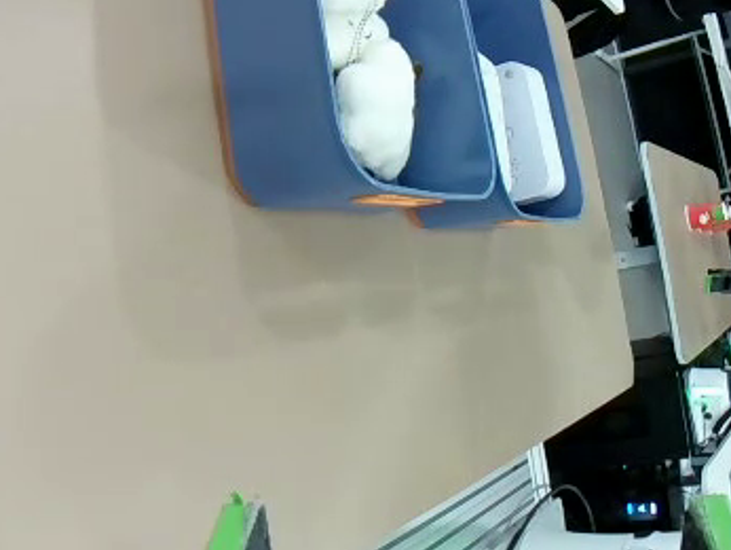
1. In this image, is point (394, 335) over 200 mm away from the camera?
yes
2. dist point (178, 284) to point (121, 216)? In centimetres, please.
roughly 5.3 cm
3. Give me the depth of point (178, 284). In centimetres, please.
roughly 43.2 cm
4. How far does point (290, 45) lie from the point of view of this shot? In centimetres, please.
roughly 43.6 cm
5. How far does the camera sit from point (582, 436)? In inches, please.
roughly 83.9 in
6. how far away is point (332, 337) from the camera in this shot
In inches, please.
roughly 21.1 in
